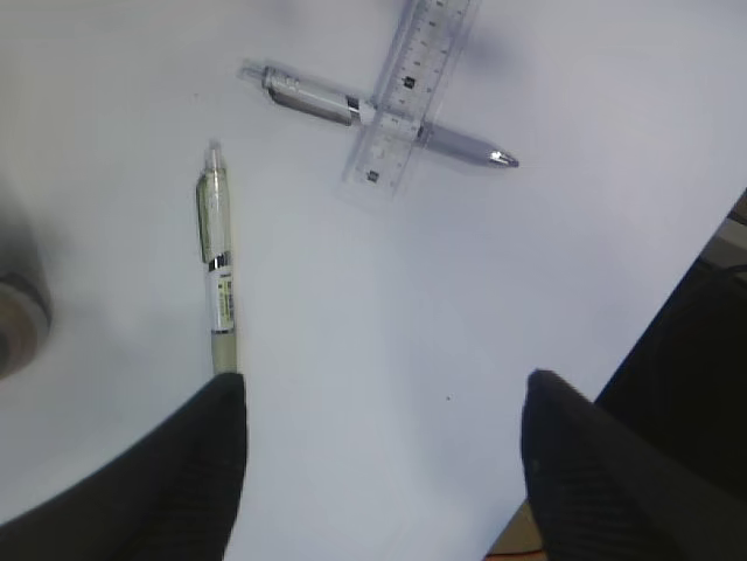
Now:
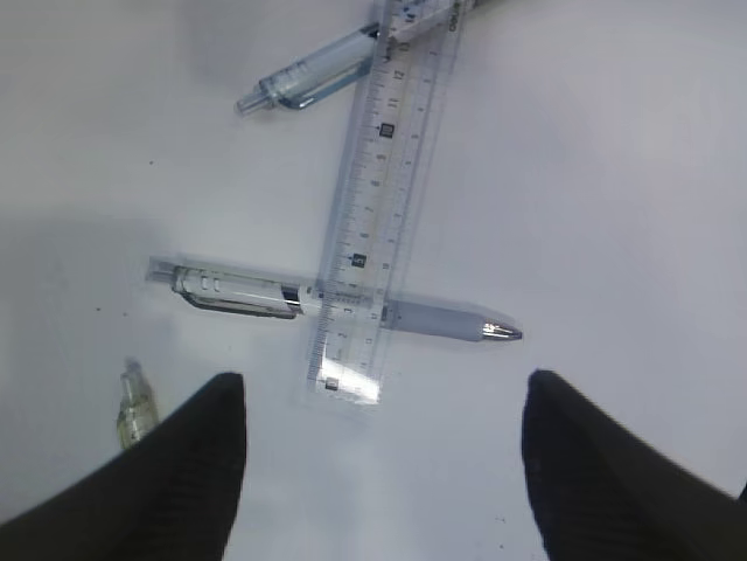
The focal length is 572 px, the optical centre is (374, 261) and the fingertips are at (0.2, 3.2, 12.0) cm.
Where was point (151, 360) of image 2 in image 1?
[231, 141]
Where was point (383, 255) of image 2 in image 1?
[428, 82]
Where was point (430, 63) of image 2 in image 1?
out of view
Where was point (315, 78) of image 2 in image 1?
out of view
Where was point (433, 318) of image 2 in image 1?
[456, 138]
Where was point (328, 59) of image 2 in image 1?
out of view
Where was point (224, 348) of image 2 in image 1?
[289, 141]
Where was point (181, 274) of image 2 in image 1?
[270, 72]
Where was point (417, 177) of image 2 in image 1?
[463, 24]
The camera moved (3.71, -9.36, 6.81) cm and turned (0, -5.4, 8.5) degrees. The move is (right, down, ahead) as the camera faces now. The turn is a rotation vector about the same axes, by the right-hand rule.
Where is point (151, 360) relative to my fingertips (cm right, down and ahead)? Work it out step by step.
Same point in image 1: (231, 141)
Lens distortion: small
Without the rotation = (231, 141) rotated by (0, 5.4, -8.5) degrees = (271, 161)
Parallax in y = 161 - 360 = -199 px
Pixels from centre = 161 - 261 = -100 px
Depth = (focal length × move down - pixels from centre × move ahead) / parallax = (572 × (-9.36) - (-100) × 6.81) / (-199) = (-5353.92 - (-681)) / (-199) = -4672.92 / (-199) = 23.5 cm
Right of the camera = (x - centre x) × depth / focal length = (151 - 374) × 23.5 / 572 = -9.2 cm
Down from the camera = (y - centre y) × depth / focal length = (360 - 261) × 23.5 / 572 = 4.1 cm
From the fingertips = (right, down, depth) - fingertips = (-9.2, 4.1, 23.5) - (0.2, 3.2, 12.0) = (-9.4, 0.9, 11.5) cm
Would closing now pinch that exact spot? no
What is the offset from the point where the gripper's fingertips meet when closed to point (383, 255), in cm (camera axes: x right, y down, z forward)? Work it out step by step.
Same point in image 1: (428, 82)
Lens distortion: small
Without the rotation = (428, 82) rotated by (0, 5.4, -8.5) degrees = (455, 70)
Parallax in y = 70 - 255 = -185 px
Pixels from centre = 70 - 261 = -191 px
Depth = (focal length × move down - pixels from centre × move ahead) / parallax = (572 × (-9.36) - (-191) × 6.81) / (-185) = (-5353.92 - (-1300.71)) / (-185) = -4053.21 / (-185) = 21.9 cm
Right of the camera = (x - centre x) × depth / focal length = (383 - 374) × 21.9 / 572 = 0.3 cm
Down from the camera = (y - centre y) × depth / focal length = (255 - 261) × 21.9 / 572 = -0.2 cm
From the fingertips = (right, down, depth) - fingertips = (0.3, -0.2, 21.9) - (0.2, 3.2, 12.0) = (0.1, -3.4, 9.9) cm
Would closing now pinch that exact spot? no
